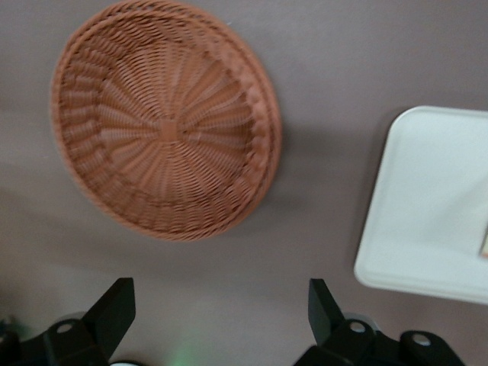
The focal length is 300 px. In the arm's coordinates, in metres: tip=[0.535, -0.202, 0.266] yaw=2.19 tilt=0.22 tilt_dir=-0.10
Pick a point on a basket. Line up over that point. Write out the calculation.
Basket: pixel (165, 112)
Spot straight below the gripper: (260, 174)
Gap right in the picture ≈ -0.131 m
Gap up in the picture ≈ 0.069 m
Picture right, in the arm's axes = (cos(yaw), sin(yaw)) = (cos(2.19), sin(2.19)) = (-0.580, 0.814)
Picture up, in the arm's axes = (-sin(yaw), cos(yaw)) = (-0.814, -0.580)
Move = gap right × picture right + gap up × picture up = -0.131 × (-0.580, 0.814) + 0.069 × (-0.814, -0.580) = (0.020, -0.147) m
Goal = tip + move = (0.535, -0.202) + (0.020, -0.147) = (0.555, -0.349) m
Length of the move = √(0.020² + (-0.147)²) = 0.148 m
Lined up already (within 0.02 m)? 0.148 ≥ 0.02, so no
